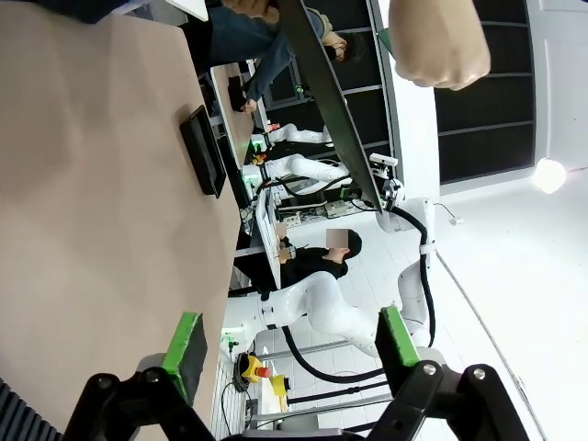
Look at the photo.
Of the point at (29, 254) and the point at (387, 65), is the latter farther from the camera?
A: No
B: Yes
B
Compute the depth of the point at (476, 342) in camera coordinates.
A: 58 cm
B: 27 cm
C: 262 cm
D: 123 cm
C
Depth to the point at (548, 229), please.
A: 349 cm
B: 61 cm
C: 195 cm
D: 109 cm
A
